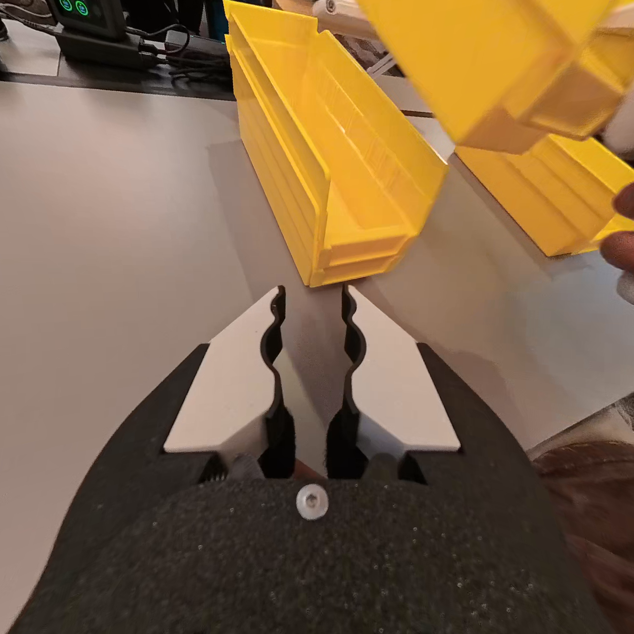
Query: Need depth of the spot at [305, 473] from the camera. Report lengths in centimeters.
Result: approx. 19.4 cm
Query: Can you tell me which is farther away, the spot at [420, 380] or the spot at [349, 264]?
Result: the spot at [349, 264]
Query: Work out how far the spot at [366, 438] is from the camera's viewpoint. Report lengths in centimeters.
Result: approx. 7.1 cm
Query: the depth at the spot at [521, 396]? Report lengths in centimeters.
Result: approx. 26.8 cm
Query: Give me the direct distance from the spot at [420, 380] to the spot at [342, 4]. Report lengths in centimeters.
Result: approx. 47.2 cm
